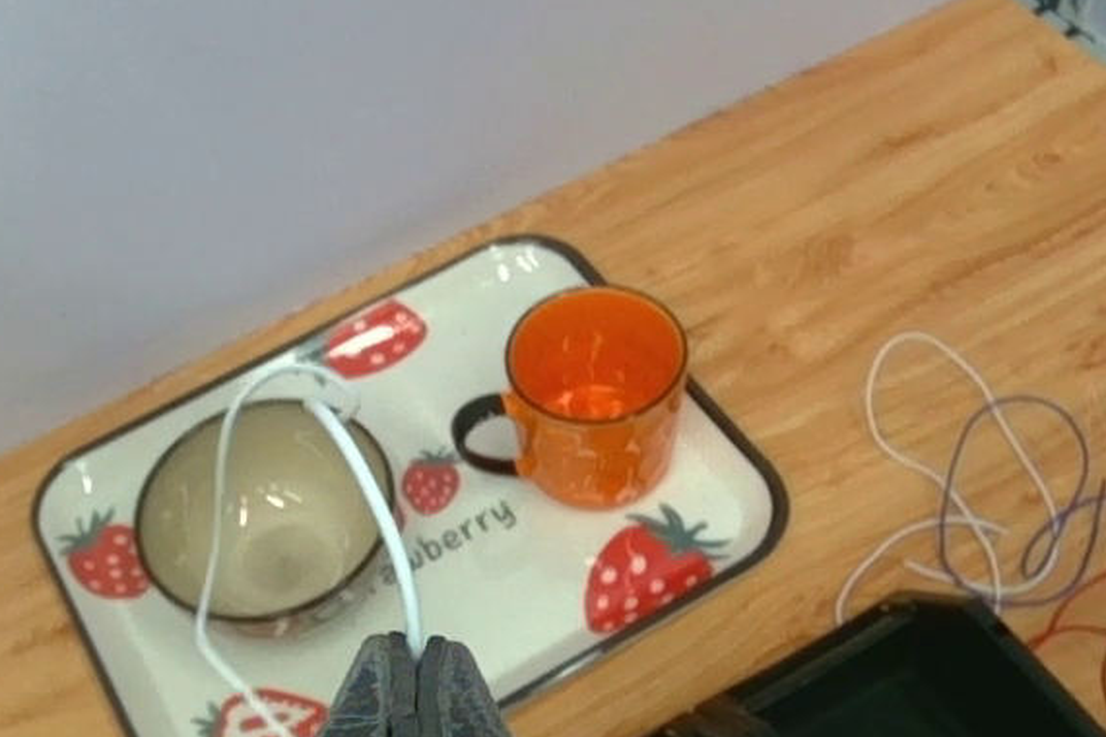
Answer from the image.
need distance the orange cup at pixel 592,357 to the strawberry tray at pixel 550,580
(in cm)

Just about 11.7 centimeters.

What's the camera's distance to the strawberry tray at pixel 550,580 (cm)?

About 65.4 centimeters.

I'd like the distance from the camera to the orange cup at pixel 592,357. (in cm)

65.0 centimeters.

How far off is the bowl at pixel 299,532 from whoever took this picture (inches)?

It's 25.9 inches away.

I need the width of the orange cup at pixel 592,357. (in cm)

Somewhere near 9.0 centimeters.

